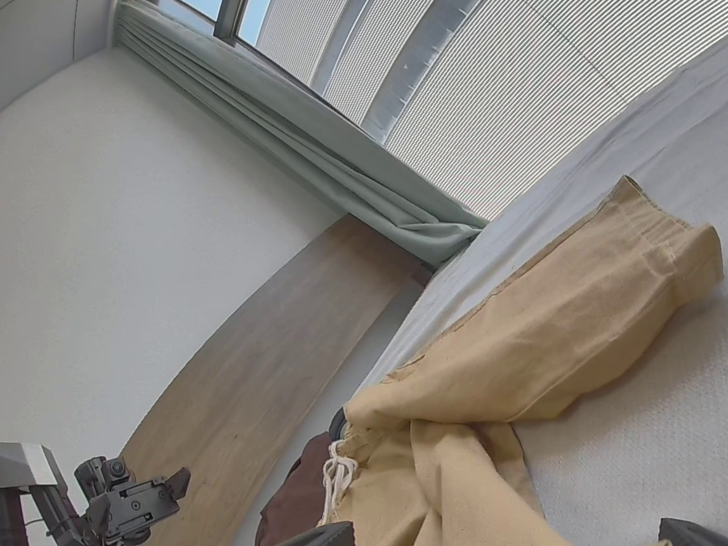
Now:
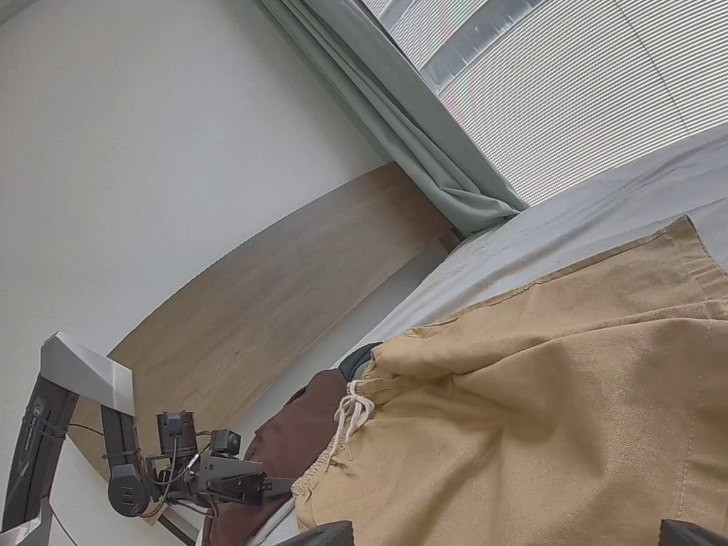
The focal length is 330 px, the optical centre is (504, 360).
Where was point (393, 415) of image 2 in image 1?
[374, 471]
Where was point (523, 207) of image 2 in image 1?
[484, 224]
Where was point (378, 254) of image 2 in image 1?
[354, 307]
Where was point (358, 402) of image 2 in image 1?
[340, 463]
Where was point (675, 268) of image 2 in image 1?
[624, 234]
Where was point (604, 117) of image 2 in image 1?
[538, 114]
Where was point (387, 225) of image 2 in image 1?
[356, 276]
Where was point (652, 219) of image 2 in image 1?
[597, 194]
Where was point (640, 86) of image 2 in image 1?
[564, 74]
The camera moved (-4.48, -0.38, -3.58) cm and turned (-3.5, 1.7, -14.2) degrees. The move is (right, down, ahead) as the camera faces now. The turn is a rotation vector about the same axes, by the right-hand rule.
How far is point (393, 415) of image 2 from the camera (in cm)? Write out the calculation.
Match in image 1: (374, 471)
Lens distortion: too large to triangulate
Depth ~ 37.5 cm
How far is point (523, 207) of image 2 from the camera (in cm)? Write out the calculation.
Match in image 1: (484, 224)
Lens distortion: too large to triangulate
Depth ~ 119.6 cm
